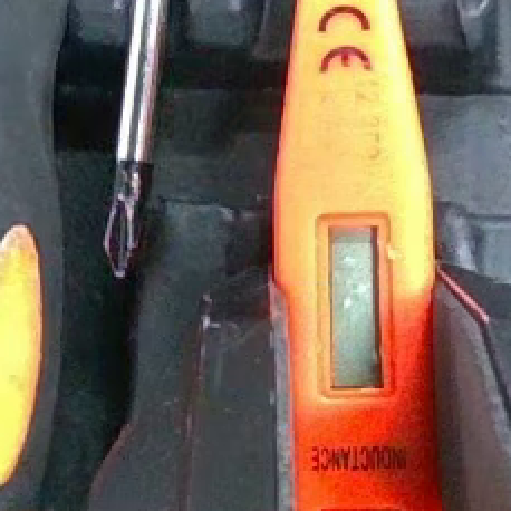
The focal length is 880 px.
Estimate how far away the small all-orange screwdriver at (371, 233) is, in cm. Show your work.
Actual size: about 1.6 cm
Opposite edges: (276, 237), (432, 231)
Size in pixels = sqrt((432 - 276)^2 + (237 - 231)^2) = 156 px
Distance from the camera = focal length * actual size / size in pixels = 880 * 1.6 / 156 = 9.0 cm
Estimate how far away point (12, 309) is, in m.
0.105
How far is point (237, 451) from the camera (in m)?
0.065
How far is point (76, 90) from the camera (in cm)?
12.2
